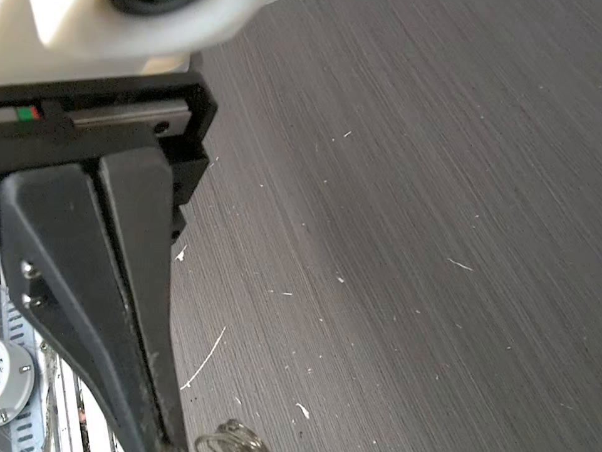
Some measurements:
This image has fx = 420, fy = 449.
the surface at (42, 378) depth estimate	15.6 in
the surface at (102, 298) or the surface at (505, 16) nearer camera	the surface at (102, 298)
distance from camera to the surface at (584, 51)	24.8 in
depth diff the surface at (500, 441) - the surface at (114, 395)	13.2 in
the surface at (42, 378) / the surface at (102, 298) distance	16.0 in
measured depth of the surface at (368, 158)	21.6 in
